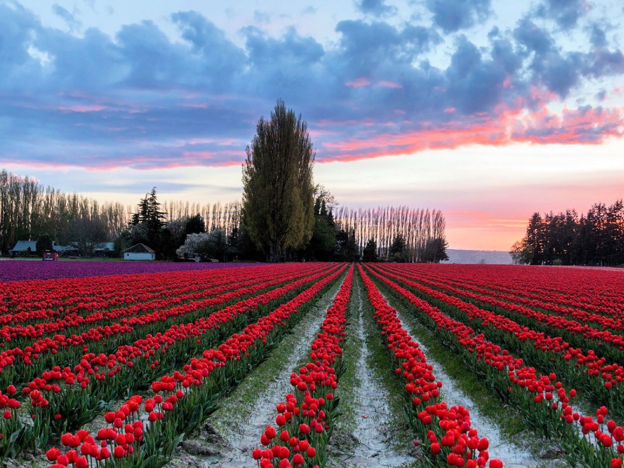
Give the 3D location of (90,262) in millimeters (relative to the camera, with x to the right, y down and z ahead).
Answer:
(-19954, 2564, 43992)

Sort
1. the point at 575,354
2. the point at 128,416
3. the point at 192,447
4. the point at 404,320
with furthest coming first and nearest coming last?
the point at 404,320, the point at 575,354, the point at 128,416, the point at 192,447

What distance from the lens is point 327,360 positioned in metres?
6.85

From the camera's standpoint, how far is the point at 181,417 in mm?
5173

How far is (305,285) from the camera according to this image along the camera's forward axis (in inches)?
868

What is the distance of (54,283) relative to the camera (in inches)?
700

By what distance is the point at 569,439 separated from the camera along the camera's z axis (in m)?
4.81

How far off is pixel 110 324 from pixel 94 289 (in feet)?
20.6

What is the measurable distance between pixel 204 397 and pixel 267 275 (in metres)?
20.5

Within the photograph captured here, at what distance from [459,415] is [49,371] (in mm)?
4470

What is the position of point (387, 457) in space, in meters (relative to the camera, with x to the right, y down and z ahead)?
(0.84, 2.48, 5.39)

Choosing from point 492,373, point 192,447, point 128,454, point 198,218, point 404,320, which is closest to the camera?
point 128,454

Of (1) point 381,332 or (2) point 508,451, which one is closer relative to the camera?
(2) point 508,451

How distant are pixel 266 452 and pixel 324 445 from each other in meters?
1.17

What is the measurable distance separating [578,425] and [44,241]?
84542 millimetres

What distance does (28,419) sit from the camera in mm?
5733

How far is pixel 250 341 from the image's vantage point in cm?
820

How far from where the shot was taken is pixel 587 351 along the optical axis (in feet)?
28.7

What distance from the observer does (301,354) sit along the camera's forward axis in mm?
10065

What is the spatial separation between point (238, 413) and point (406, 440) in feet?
7.18

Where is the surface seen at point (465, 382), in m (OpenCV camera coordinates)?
(2.54, 2.46, 8.00)

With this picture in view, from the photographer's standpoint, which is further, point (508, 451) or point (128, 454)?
point (508, 451)

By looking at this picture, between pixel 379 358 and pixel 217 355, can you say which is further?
pixel 379 358
